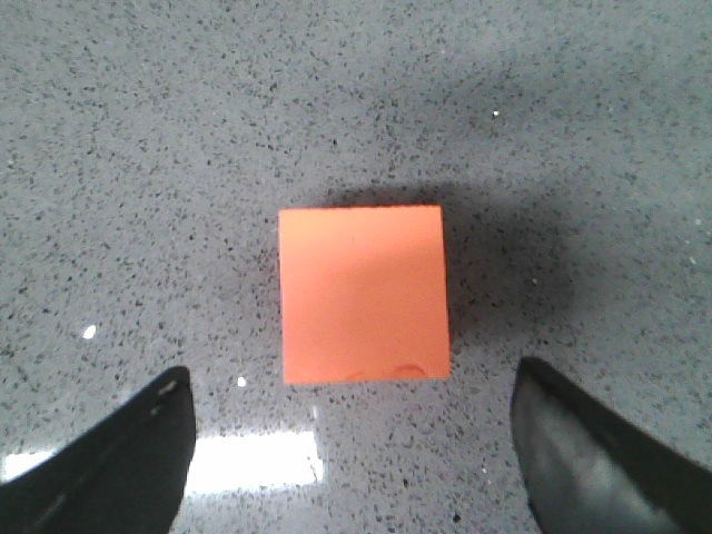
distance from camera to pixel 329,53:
0.27m.
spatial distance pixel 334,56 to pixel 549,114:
0.11m.
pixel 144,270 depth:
0.25m.
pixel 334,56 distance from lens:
0.27m.
